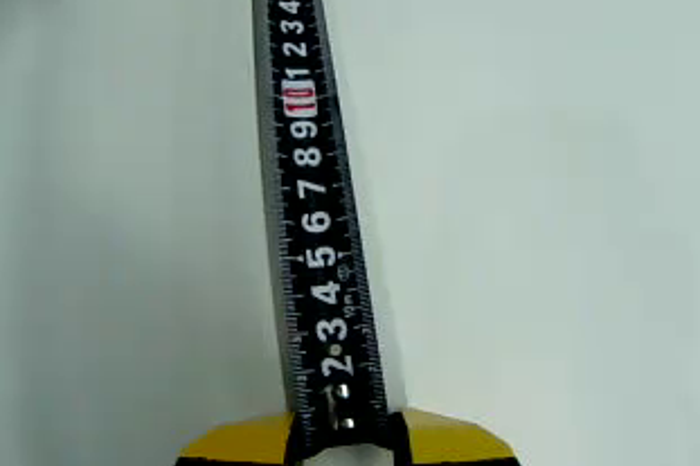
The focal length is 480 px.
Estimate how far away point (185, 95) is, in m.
0.16
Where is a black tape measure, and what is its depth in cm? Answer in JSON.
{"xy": [331, 352], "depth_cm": 12.0}
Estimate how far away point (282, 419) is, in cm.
9.9
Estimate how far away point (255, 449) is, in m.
0.09
